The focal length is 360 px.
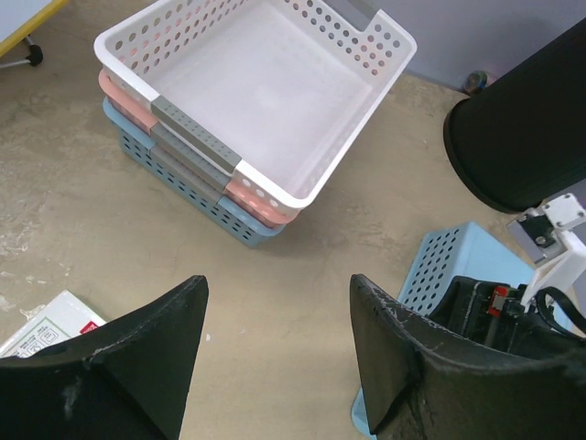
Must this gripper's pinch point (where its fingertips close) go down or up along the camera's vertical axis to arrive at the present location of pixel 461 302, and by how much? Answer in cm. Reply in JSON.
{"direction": "down", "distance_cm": 2.6}

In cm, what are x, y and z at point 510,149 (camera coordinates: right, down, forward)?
(32.3, -11.1, 53.5)

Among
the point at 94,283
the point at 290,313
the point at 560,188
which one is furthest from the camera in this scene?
the point at 560,188

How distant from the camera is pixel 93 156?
39.1 centimetres

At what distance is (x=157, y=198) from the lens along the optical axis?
40.1cm

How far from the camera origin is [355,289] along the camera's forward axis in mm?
134

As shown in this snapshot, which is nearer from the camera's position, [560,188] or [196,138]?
[196,138]

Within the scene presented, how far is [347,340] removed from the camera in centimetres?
42.7

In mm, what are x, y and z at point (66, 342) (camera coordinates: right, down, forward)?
(-52, 27, 80)

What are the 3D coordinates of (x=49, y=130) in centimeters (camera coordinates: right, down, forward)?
(-27.0, -10.1, 38.3)

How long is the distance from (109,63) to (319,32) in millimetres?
295

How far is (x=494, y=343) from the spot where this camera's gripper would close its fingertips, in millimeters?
167

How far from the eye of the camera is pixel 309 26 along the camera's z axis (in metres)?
0.468

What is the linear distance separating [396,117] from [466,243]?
0.859 ft

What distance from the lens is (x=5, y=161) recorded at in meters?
0.356

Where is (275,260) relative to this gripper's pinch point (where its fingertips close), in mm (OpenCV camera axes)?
(-19, 20, 280)

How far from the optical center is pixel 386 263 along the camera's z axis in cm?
48.7

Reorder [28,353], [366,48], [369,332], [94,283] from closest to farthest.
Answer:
[369,332], [28,353], [94,283], [366,48]

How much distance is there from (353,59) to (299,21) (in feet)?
0.287

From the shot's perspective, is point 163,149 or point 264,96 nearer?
point 163,149

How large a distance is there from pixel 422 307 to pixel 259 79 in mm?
334

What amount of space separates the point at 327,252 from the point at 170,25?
30.2cm

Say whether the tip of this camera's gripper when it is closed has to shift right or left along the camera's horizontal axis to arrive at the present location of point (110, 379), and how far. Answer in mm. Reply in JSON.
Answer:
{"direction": "left", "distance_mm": 28}

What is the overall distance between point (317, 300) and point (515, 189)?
388 mm

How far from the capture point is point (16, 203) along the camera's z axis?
34.7cm

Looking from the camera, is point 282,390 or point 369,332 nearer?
point 369,332

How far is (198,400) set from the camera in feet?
1.138
